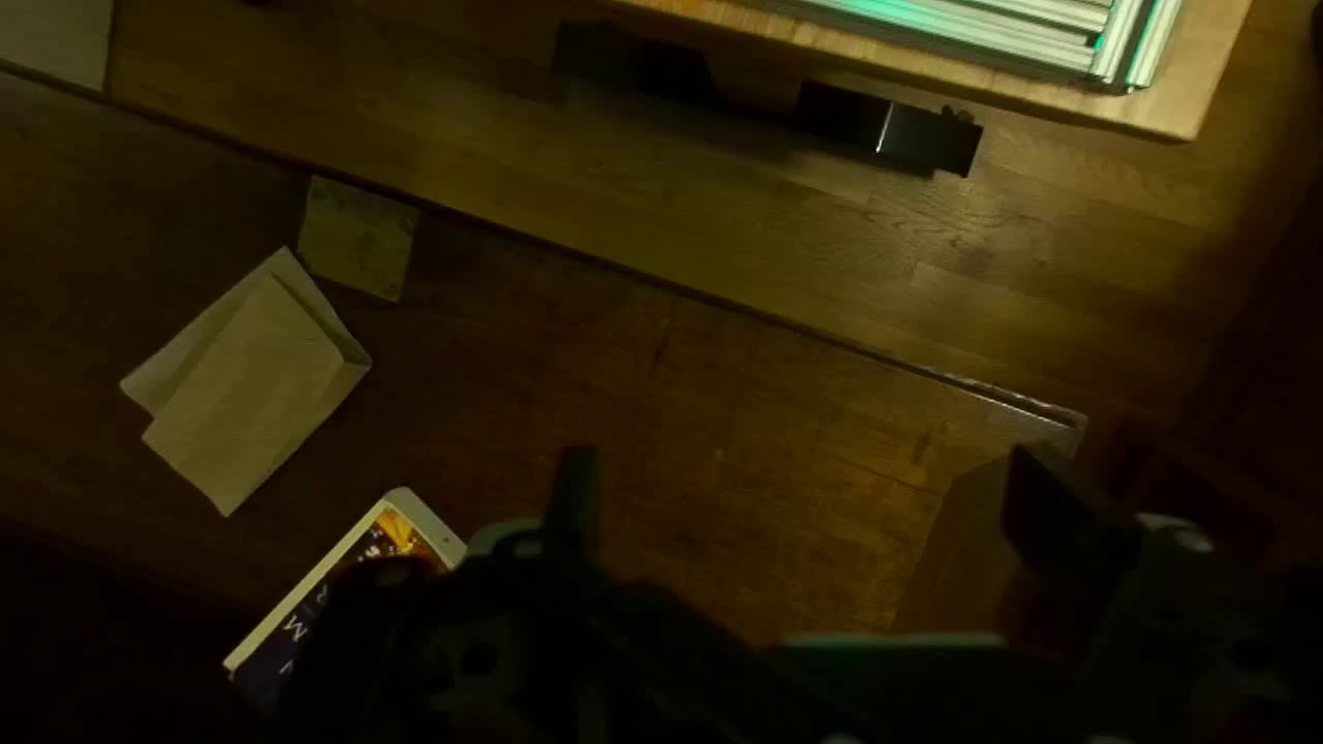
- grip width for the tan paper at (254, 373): 11.5cm
